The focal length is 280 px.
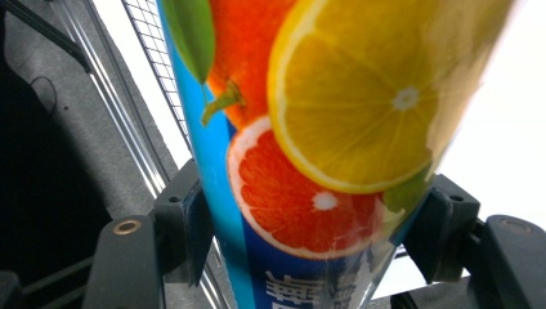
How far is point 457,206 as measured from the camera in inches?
2.72

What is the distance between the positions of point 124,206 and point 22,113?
0.601 m

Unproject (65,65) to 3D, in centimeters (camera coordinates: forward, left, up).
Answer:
(124.2, 93.3, 40.2)

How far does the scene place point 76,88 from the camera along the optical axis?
4.082 ft

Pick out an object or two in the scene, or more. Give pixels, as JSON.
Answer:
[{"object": "blue drink can", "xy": [309, 155]}]

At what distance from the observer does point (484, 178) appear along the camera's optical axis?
0.223 meters

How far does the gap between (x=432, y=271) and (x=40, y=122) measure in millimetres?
1642

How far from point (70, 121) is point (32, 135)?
0.494 feet

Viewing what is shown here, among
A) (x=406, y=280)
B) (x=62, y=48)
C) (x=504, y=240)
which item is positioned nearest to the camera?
(x=504, y=240)

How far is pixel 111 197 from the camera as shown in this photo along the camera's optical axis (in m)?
1.296

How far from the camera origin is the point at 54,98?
1.306 m

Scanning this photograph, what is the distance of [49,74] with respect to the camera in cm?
128.6

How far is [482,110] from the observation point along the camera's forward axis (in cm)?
21.6

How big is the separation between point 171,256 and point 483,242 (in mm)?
78

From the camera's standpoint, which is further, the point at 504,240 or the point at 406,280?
the point at 406,280

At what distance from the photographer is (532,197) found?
21.4 centimetres

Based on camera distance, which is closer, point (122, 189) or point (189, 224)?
point (189, 224)

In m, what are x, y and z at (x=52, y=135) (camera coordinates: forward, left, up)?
(1.285, 1.025, 0.088)
